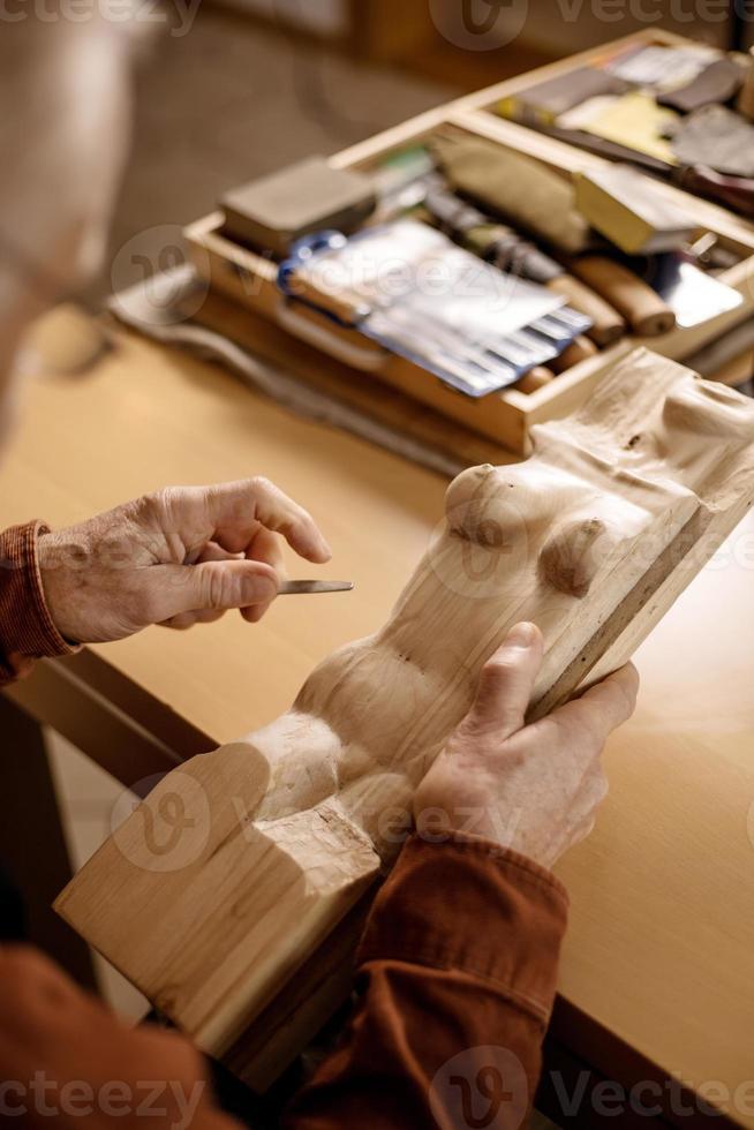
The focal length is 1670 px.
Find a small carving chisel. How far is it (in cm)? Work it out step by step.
Location: (314, 587)
Edges: (278, 589), (353, 585)
Apparent size = √((353 − 278)² + (589 − 585)²) = 75 px
Real size ≈ 3.9 cm
Distance from the camera = focal length × real size / apparent size = 1670 × 3.9 / 75 = 86.8 cm
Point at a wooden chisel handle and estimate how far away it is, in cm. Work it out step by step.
Location: (626, 294)
Edges: (580, 257), (670, 330)
Apparent size = √((670 − 580)² + (330 − 257)²) = 116 px
Real size ≈ 7.2 cm
Distance from the camera = focal length × real size / apparent size = 1670 × 7.2 / 116 = 103.7 cm
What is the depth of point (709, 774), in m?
0.839
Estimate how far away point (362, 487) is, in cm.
101.1
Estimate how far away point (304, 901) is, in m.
0.725
